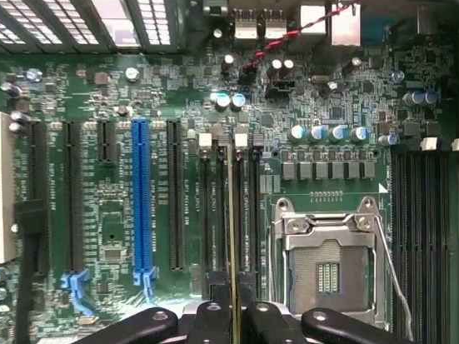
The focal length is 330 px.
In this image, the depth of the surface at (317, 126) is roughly 21 centimetres.
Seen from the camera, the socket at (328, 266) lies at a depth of 21 centimetres.
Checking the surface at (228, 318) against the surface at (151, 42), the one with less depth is the surface at (228, 318).
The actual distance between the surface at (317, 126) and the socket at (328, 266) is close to 9 centimetres.
